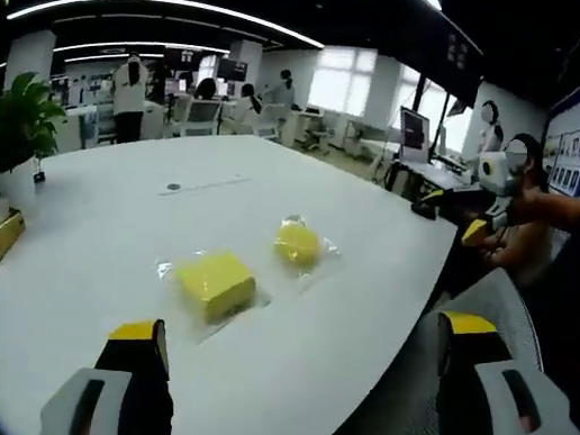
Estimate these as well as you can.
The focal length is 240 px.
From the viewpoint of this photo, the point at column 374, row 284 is 15 inches away.
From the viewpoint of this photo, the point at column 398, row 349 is 10 inches away.
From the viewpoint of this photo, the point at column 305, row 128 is 184 inches away.
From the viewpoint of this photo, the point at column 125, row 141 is 83 inches away.
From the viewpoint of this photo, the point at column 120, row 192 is 19 inches away.
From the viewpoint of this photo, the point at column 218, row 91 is 130 inches away.
